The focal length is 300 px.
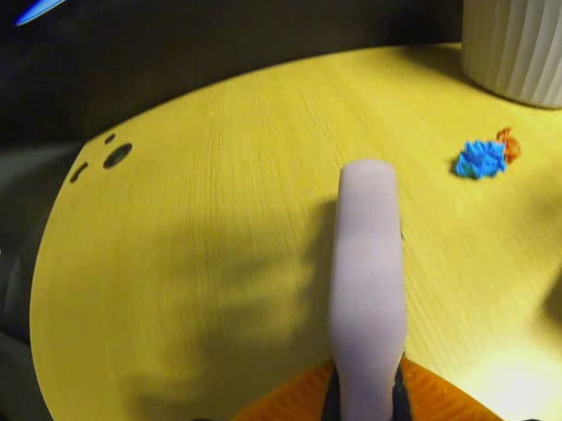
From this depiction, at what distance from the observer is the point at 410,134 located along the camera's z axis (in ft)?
0.86

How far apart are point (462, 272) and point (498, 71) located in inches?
11.51

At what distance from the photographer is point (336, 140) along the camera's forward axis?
28.0 cm

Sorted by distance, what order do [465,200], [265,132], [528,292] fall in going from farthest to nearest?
[265,132] → [465,200] → [528,292]

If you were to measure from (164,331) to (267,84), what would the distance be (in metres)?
0.37

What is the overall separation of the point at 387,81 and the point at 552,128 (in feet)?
0.74

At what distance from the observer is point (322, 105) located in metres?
0.33

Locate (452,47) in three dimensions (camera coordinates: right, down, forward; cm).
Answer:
(28.2, -35.8, 39.5)

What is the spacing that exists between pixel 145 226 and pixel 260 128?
0.17 meters

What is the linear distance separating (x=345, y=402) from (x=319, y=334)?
7.7 cm

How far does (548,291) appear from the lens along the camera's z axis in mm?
131

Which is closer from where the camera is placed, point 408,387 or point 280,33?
point 408,387

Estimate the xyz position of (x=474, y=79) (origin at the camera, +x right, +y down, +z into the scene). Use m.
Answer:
(0.240, -0.212, 0.294)

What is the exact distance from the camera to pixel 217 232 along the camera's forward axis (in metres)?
0.24

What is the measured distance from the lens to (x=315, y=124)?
305mm

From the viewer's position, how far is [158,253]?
0.25m

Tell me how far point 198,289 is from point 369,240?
0.15 m

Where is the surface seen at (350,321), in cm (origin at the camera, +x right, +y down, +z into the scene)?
(2.6, 5.0, 10.7)

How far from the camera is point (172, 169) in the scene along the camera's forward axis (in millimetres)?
324

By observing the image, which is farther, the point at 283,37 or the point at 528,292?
the point at 283,37

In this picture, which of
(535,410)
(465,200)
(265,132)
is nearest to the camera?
(535,410)

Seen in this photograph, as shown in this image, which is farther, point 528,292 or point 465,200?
point 465,200

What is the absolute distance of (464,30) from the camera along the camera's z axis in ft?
0.86
